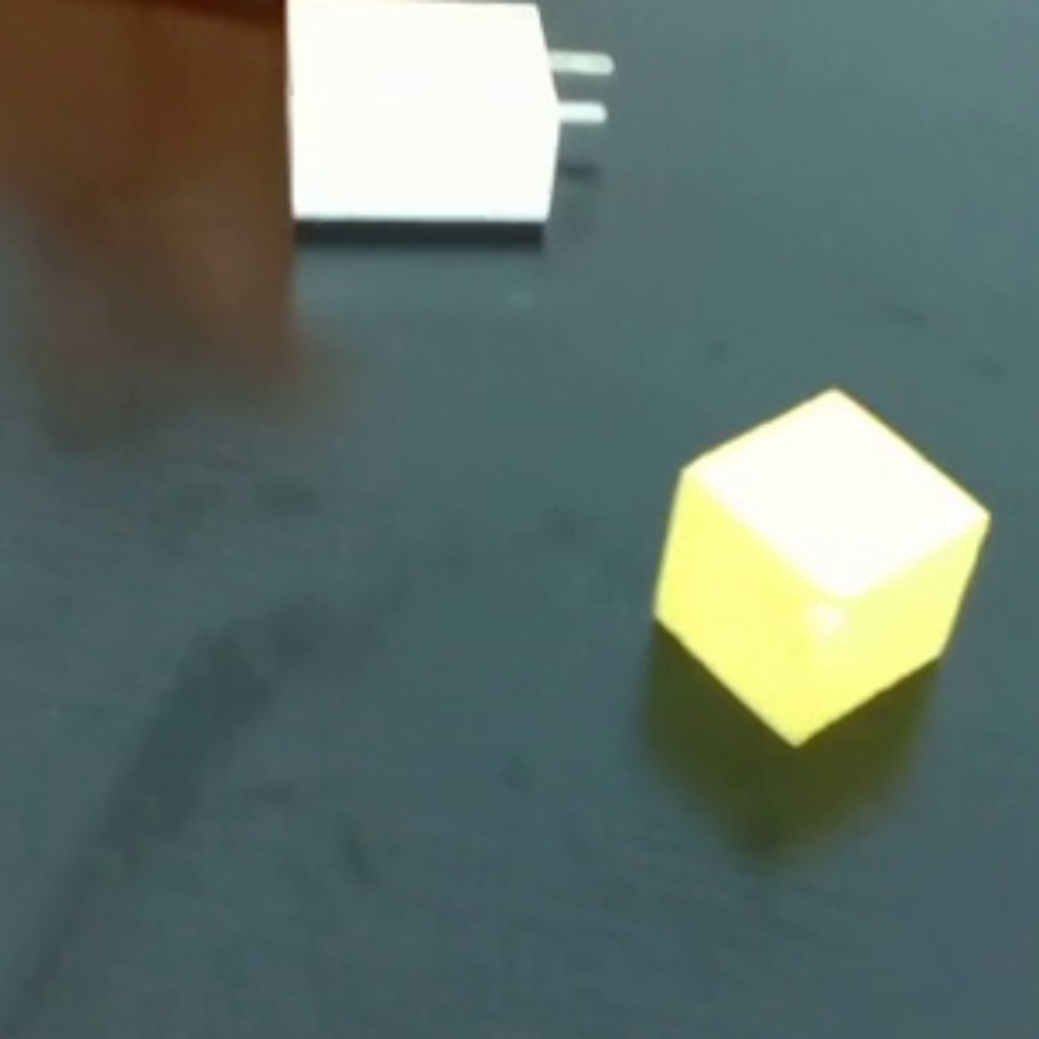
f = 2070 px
If the arm swaps the places of the yellow cube at [815, 562] and the white charger plug, which way does the white charger plug travel in the image, right or left?
Answer: right
If the yellow cube at [815, 562] stays put and the white charger plug is nudged so they separate, which way is the white charger plug nudged, left or right, as the camera sees it?
Answer: left
In OpenGL-style texture coordinates with v = 0 at the bottom of the image, which has the greater v, the white charger plug or the yellow cube at [815, 562]?
Answer: the white charger plug
